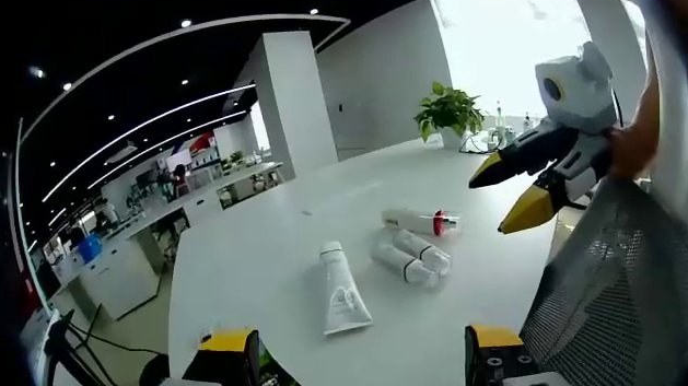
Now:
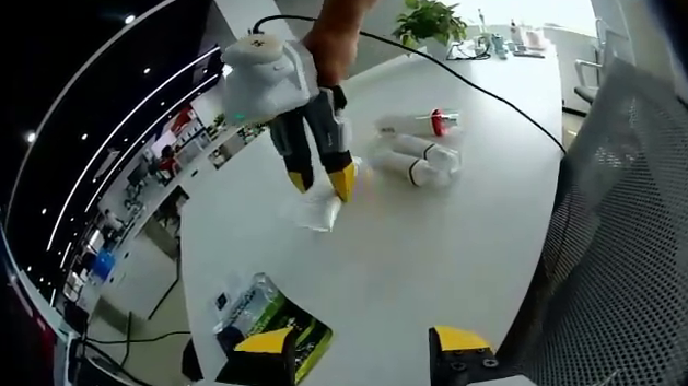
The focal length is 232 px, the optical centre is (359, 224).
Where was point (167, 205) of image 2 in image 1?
[166, 222]
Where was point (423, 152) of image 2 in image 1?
[420, 252]
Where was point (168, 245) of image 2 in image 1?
[156, 259]
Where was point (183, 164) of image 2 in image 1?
[191, 188]
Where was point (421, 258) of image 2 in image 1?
[400, 349]
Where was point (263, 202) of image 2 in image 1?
[263, 261]
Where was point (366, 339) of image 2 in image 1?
out of view
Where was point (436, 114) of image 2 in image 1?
[439, 215]
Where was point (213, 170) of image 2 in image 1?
[219, 207]
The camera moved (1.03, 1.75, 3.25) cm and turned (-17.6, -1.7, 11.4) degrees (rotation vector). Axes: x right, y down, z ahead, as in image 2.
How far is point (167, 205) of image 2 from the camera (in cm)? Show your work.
Match in image 1: (166, 222)
Lens distortion: too large to triangulate
Estimated depth ≈ 253.9 cm
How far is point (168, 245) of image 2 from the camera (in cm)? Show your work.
Match in image 1: (156, 259)
Lens distortion: too large to triangulate
Estimated depth ≈ 224.3 cm
